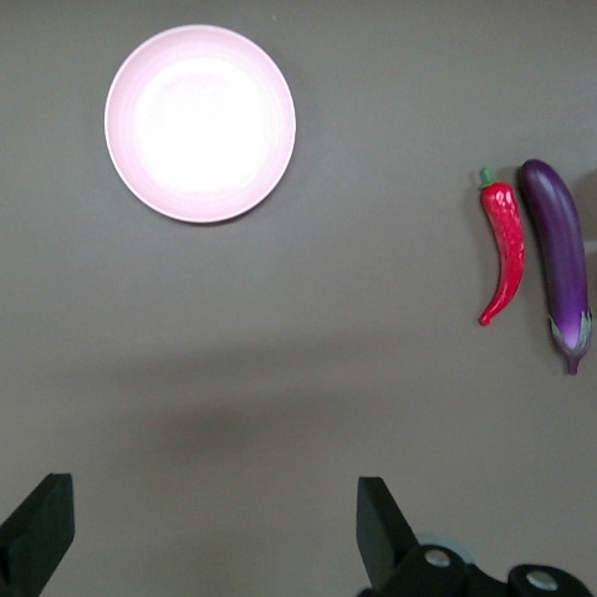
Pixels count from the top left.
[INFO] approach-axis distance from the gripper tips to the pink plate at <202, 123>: 369 millimetres.
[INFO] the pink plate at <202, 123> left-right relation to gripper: Left.
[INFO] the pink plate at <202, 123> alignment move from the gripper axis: Left: 39 millimetres, then up: 223 millimetres.
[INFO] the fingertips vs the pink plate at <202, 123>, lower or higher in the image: Lower.
